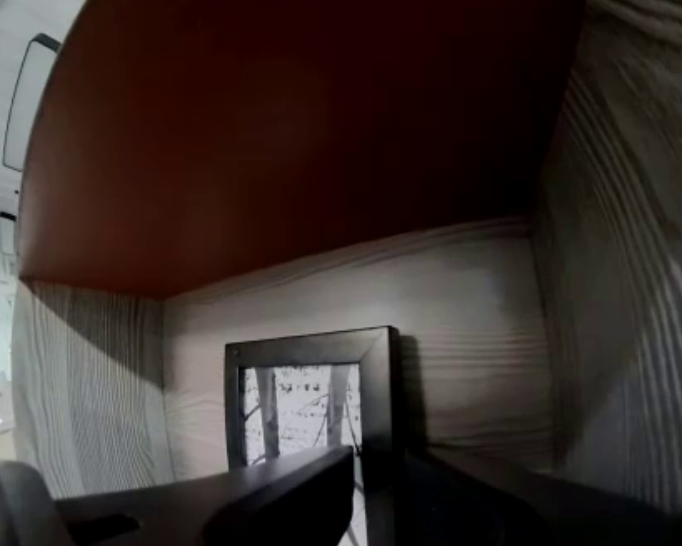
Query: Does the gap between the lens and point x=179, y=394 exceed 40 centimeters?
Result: No.
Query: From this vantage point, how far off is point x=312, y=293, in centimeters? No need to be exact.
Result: That's 14 centimeters.
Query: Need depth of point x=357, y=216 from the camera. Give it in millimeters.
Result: Depth: 112 millimeters.
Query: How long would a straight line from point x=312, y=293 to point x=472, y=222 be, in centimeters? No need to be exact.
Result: That's roughly 9 centimeters.
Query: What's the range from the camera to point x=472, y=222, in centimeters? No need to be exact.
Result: Roughly 11 centimeters from the viewpoint.
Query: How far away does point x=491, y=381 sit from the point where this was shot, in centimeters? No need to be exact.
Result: Roughly 9 centimeters from the viewpoint.
